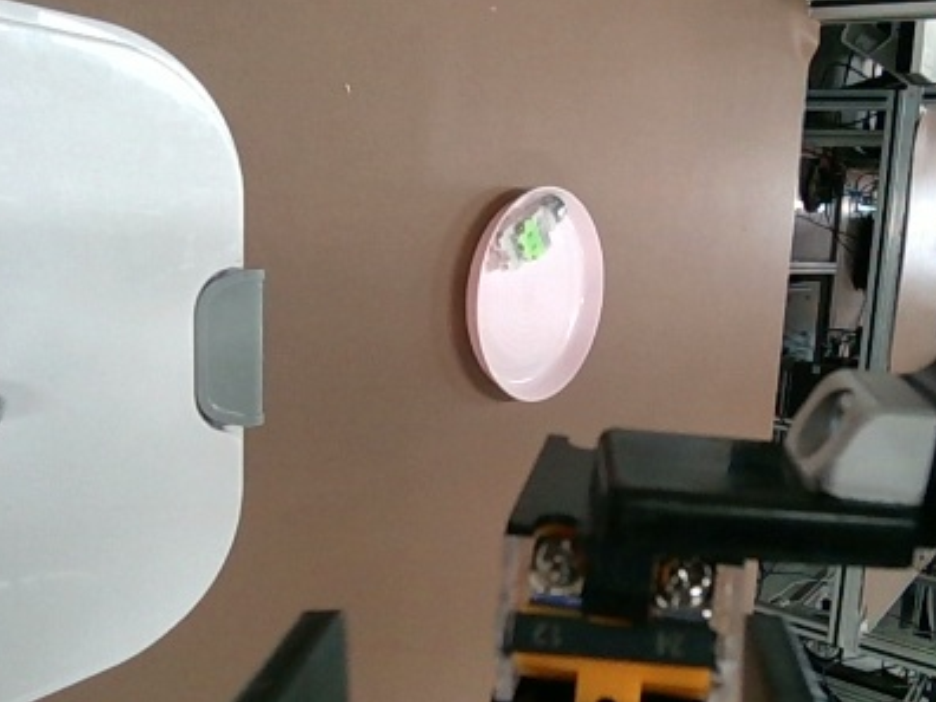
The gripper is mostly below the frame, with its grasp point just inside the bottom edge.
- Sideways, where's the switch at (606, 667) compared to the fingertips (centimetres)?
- 1.1 cm to the right
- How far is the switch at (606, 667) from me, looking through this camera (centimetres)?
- about 16.5 cm
